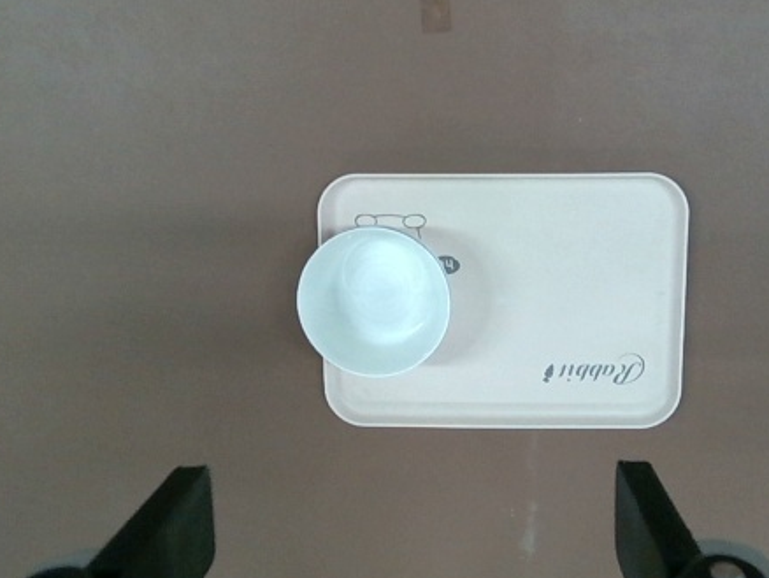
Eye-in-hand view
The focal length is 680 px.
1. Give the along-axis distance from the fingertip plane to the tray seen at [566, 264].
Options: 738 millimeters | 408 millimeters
408 millimeters
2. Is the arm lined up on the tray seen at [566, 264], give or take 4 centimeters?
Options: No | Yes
No
